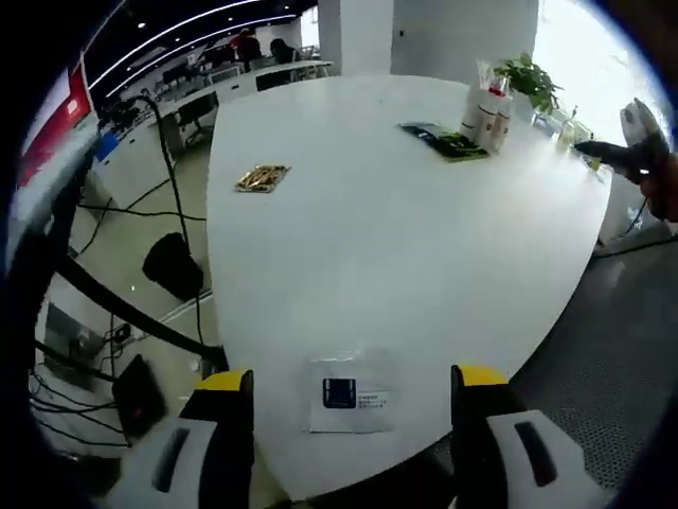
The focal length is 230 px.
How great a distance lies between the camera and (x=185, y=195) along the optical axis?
4.810ft

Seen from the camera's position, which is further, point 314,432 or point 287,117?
point 287,117

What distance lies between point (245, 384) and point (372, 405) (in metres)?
0.089

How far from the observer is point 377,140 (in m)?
0.326

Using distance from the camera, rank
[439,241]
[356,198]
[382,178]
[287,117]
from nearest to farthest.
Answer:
1. [439,241]
2. [356,198]
3. [382,178]
4. [287,117]

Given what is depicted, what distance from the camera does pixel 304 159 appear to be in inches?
11.66

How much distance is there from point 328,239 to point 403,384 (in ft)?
0.466

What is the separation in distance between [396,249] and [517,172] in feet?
1.063

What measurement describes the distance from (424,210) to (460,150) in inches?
7.57

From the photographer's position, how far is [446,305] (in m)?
0.171

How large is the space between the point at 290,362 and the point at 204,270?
1.167 m

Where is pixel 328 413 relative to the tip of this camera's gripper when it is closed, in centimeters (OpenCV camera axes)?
(-1.1, 4.8, 0.5)

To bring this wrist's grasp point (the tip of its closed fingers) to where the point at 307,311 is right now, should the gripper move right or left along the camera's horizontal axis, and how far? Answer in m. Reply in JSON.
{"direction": "left", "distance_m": 0.030}

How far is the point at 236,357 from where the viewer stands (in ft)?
0.491

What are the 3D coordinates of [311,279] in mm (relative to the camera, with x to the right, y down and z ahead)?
(-32, 9, 187)

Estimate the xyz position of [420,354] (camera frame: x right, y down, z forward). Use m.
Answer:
(0.052, 0.063, 0.150)

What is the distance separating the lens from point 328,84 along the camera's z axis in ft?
2.104

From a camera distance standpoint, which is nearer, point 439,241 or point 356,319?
point 356,319

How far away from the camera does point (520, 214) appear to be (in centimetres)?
23.3

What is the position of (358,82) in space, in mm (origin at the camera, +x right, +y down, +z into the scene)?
(36, -734, 657)

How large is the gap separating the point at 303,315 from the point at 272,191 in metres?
0.169

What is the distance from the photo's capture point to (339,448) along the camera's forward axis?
0.115 metres

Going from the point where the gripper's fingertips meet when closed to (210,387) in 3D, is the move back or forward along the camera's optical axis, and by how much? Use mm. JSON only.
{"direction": "back", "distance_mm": 48}

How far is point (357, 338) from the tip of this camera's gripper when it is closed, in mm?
36

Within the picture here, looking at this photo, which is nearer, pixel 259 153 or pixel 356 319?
pixel 356 319

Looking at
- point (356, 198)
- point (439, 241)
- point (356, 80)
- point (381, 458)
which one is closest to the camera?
point (381, 458)

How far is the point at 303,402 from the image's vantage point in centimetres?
13.4
